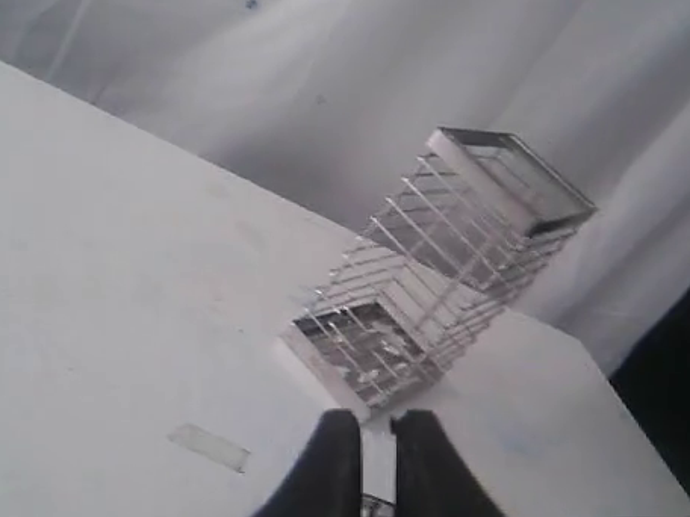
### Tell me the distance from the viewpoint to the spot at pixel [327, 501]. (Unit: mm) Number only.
87

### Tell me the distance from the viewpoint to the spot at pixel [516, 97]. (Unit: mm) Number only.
854

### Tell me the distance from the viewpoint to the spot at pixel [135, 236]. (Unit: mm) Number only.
574

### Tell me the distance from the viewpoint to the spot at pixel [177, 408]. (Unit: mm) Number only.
444

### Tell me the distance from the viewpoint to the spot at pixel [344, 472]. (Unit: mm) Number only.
94

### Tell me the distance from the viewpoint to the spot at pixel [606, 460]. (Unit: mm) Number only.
804

